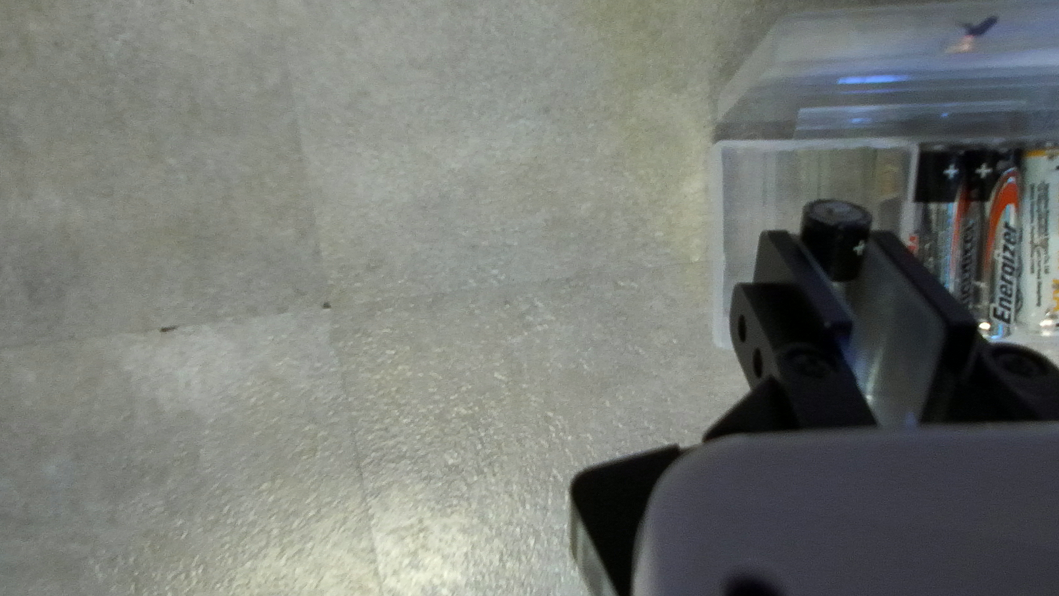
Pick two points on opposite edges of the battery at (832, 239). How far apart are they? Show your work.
Real size ≈ 1.3 cm
Edges: (801, 231), (864, 247)
Size in pixels = √((864 - 801)² + (247 - 231)²) = 65 px
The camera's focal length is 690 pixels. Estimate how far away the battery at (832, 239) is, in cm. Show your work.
Depth = focal length · real size / size in pixels = 690 · 1.3 / 65 = 13.8 cm
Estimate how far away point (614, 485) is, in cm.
10.3
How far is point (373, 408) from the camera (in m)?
0.222
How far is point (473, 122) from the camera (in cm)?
20.8
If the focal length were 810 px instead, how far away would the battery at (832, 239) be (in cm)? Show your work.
Depth = focal length · real size / size in pixels = 810 · 1.3 / 65 = 16.2 cm
